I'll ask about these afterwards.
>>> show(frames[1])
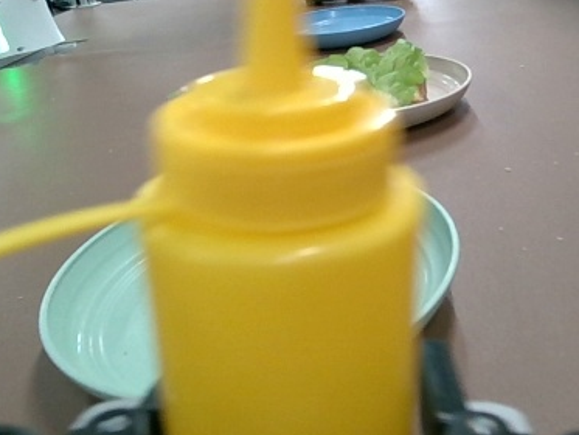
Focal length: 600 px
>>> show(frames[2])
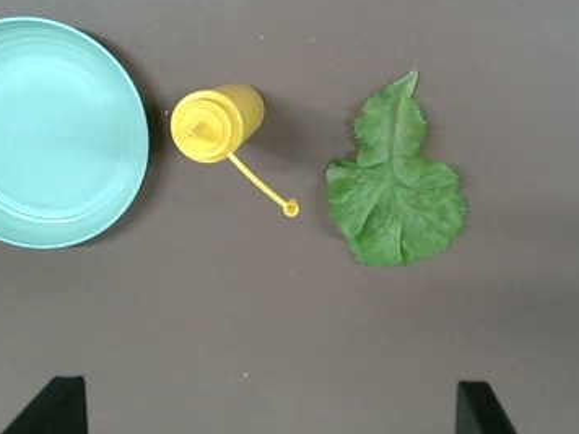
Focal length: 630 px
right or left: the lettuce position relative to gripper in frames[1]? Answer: right
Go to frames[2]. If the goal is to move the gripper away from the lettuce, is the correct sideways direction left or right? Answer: left
